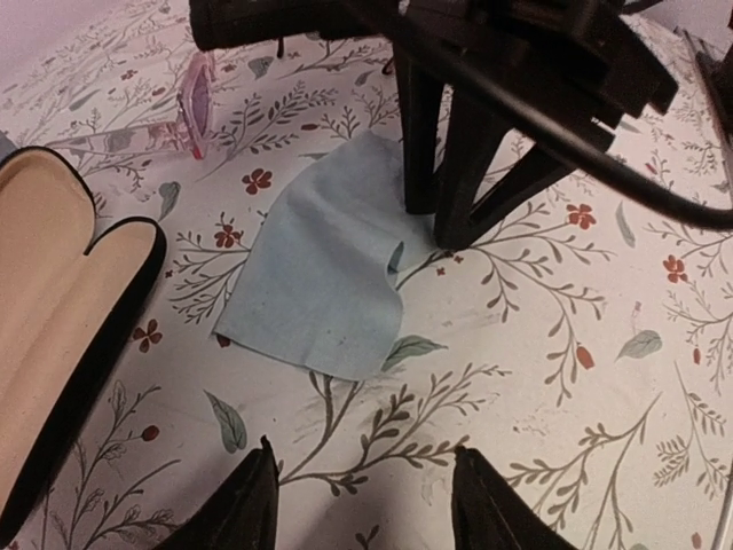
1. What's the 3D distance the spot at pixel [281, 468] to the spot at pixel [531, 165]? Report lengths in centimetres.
15 cm
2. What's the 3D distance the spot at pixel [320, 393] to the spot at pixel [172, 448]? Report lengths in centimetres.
6 cm
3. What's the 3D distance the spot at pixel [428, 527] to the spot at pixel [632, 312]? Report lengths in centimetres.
13 cm
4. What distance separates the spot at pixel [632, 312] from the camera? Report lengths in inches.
6 in
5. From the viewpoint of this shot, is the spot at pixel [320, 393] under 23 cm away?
Yep
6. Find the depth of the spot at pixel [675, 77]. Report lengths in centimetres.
28 cm
